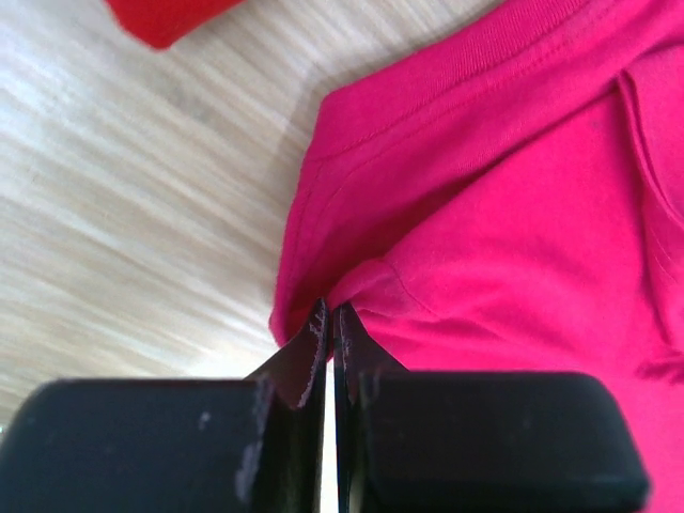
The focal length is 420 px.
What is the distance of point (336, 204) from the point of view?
0.142m

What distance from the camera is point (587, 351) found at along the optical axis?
20.1cm

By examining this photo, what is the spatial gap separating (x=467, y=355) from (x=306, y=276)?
0.084 m

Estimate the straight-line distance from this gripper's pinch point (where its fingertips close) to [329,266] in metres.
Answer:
0.016

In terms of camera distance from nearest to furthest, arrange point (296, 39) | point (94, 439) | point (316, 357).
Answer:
1. point (94, 439)
2. point (316, 357)
3. point (296, 39)

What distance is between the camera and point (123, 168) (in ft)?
0.407

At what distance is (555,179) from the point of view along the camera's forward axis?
0.518ft

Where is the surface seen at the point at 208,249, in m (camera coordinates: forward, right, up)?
(0.142, -0.045, 0.003)

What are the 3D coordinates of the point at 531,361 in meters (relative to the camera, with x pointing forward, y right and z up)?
(0.196, 0.089, -0.048)

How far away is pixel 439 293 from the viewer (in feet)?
0.525

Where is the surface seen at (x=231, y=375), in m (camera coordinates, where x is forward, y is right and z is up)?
(0.169, -0.045, -0.047)

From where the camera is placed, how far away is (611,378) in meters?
0.220

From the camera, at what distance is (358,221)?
0.483 feet

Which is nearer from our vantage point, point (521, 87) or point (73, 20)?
point (73, 20)

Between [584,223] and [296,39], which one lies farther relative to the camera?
[584,223]

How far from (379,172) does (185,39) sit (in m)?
0.069

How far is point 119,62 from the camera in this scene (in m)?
0.112

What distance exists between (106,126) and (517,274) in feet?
0.496

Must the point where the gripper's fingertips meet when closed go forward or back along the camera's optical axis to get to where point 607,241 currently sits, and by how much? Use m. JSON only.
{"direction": "forward", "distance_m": 0.028}

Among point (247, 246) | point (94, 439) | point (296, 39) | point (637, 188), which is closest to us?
point (94, 439)

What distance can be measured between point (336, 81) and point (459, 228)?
0.067 meters

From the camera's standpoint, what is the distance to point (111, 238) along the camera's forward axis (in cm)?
13.3

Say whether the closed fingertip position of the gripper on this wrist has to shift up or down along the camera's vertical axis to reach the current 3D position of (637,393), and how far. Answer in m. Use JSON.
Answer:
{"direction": "down", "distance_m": 0.058}

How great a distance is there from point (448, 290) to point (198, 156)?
0.101m

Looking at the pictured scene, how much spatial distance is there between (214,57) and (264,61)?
14mm

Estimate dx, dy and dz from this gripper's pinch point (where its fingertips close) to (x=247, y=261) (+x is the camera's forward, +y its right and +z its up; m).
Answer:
(-0.002, -0.030, 0.017)
